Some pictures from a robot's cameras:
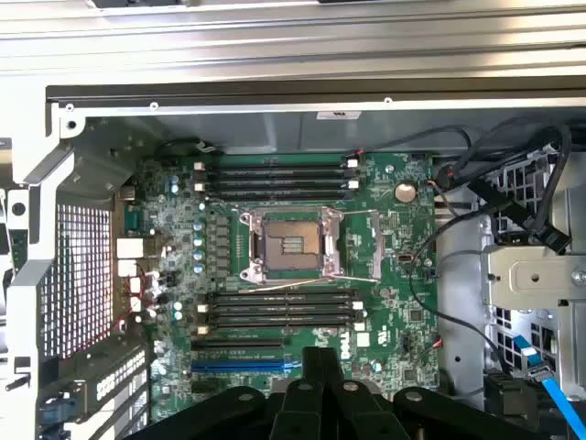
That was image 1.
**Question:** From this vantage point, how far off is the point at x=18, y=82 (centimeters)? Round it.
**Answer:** 38 centimeters

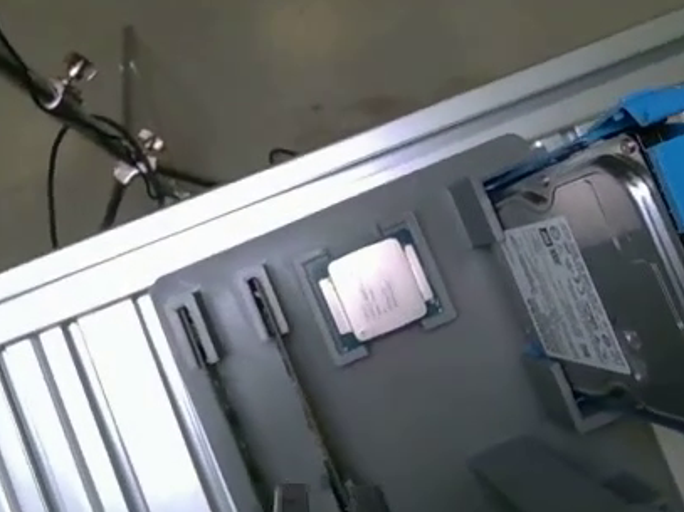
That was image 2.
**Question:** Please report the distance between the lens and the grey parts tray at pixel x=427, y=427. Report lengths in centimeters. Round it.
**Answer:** 33 centimeters

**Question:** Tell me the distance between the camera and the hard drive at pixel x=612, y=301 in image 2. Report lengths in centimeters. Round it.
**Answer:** 23 centimeters

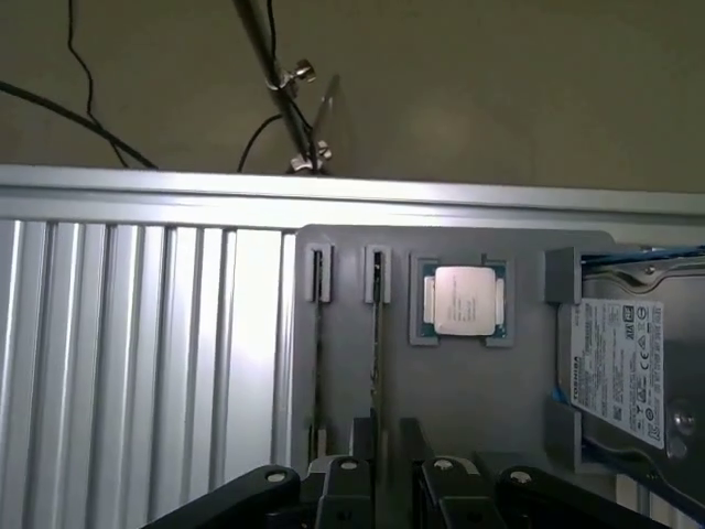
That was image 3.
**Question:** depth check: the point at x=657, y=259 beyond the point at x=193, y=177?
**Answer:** No

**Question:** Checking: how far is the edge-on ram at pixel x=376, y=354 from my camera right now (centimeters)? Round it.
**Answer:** 27 centimeters

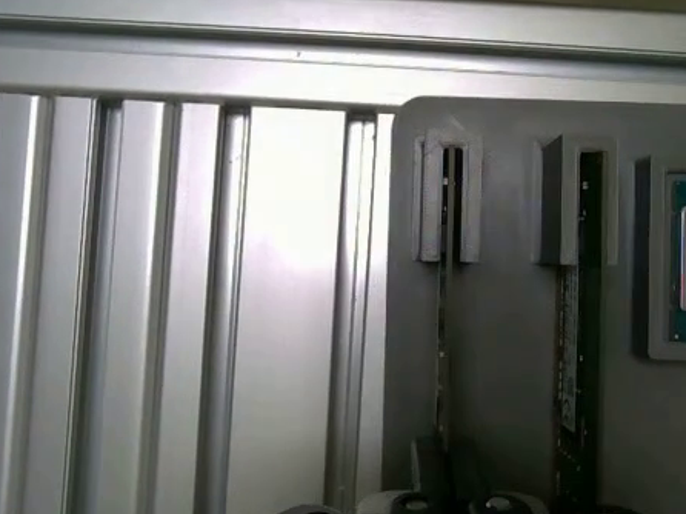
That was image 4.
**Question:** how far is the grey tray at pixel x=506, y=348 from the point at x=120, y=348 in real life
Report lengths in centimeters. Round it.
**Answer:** 12 centimeters

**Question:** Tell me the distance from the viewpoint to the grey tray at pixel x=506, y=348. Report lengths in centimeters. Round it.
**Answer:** 17 centimeters

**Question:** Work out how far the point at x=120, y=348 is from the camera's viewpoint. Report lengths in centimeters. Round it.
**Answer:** 20 centimeters

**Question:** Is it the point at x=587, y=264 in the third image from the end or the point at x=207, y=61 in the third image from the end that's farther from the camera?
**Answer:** The point at x=207, y=61 in the third image from the end

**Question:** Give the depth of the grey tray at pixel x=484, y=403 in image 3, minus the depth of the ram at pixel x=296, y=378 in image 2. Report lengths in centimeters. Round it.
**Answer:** -5 centimeters

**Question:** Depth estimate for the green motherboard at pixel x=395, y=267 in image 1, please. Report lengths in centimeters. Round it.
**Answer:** 36 centimeters

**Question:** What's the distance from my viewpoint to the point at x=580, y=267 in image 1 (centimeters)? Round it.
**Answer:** 27 centimeters

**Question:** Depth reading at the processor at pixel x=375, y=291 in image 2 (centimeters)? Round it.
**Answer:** 32 centimeters

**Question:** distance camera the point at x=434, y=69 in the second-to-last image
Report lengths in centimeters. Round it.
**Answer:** 121 centimeters

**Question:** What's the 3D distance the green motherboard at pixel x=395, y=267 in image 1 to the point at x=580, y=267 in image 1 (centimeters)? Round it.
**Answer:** 15 centimeters

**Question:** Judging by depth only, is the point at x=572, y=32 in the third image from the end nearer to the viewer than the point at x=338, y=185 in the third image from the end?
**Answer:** No

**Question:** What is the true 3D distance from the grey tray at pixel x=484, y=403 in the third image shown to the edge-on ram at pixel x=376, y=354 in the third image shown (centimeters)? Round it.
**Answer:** 8 centimeters

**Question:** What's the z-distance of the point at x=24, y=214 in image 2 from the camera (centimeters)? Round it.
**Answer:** 116 centimeters

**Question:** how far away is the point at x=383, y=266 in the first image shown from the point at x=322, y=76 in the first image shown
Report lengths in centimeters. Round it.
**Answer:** 20 centimeters

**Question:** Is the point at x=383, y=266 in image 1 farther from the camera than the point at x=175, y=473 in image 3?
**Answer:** Yes

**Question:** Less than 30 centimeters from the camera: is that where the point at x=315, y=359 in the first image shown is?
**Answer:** Yes

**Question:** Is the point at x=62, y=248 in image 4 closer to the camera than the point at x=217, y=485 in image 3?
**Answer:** Yes

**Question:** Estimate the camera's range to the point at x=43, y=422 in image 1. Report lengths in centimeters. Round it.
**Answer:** 23 centimeters

